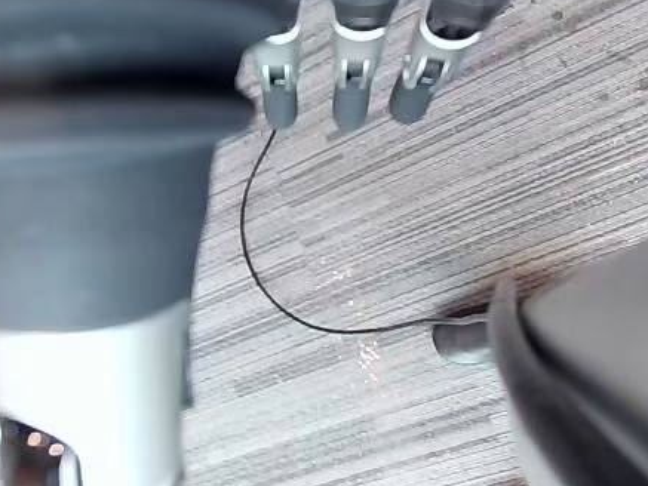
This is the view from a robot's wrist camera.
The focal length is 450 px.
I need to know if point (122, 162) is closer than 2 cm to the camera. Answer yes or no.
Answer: No.
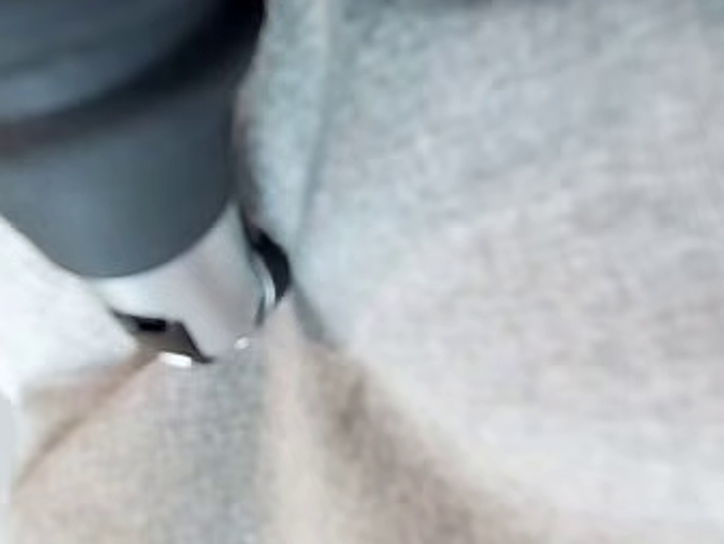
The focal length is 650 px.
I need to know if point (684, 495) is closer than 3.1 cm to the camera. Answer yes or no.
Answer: No.
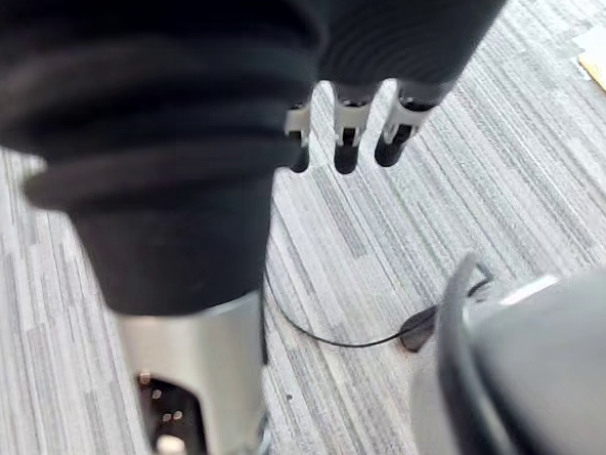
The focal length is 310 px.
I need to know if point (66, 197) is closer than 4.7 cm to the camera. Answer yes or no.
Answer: No.
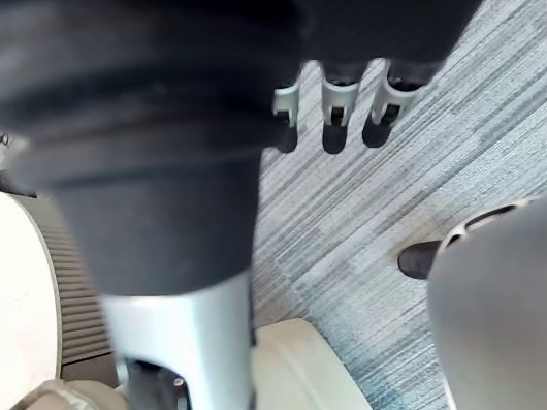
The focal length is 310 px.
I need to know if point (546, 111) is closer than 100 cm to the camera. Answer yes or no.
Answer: Yes.
